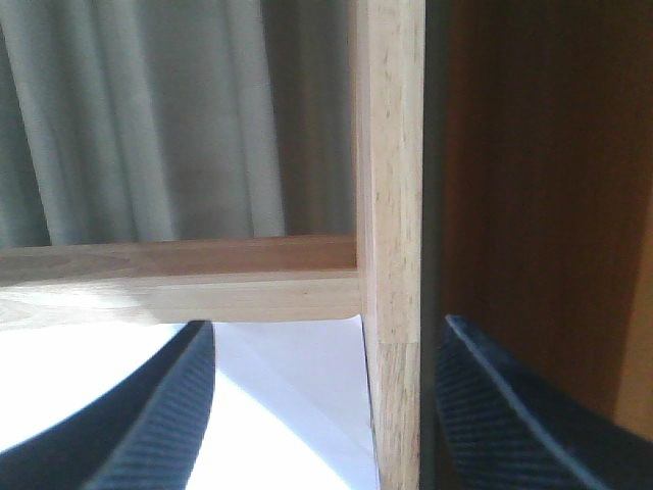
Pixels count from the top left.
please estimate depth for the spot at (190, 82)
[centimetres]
Close to 53.6 cm.
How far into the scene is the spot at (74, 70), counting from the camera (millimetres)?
Depth: 527 mm.
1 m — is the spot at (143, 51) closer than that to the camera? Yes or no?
Yes
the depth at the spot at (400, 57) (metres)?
Looks like 0.140 m.
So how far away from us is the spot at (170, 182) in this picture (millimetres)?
About 570 mm from the camera.
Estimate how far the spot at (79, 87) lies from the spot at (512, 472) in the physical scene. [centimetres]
My estimate is 56.9 cm.
